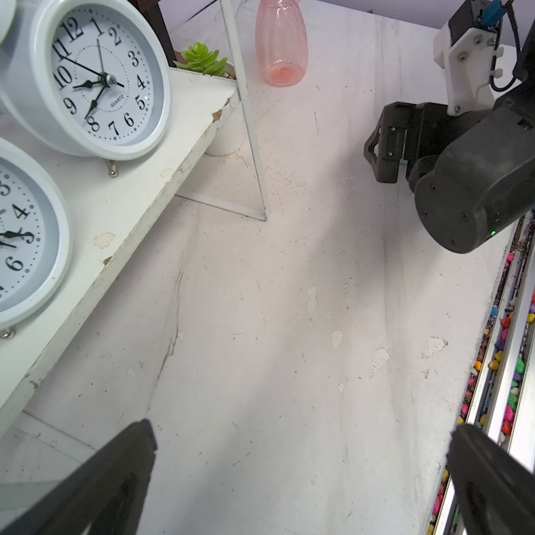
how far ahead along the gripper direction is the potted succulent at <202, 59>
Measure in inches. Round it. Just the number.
15
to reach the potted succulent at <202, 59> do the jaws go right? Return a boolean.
false
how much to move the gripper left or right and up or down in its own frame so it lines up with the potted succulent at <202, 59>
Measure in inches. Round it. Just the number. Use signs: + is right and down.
[-5, -5]
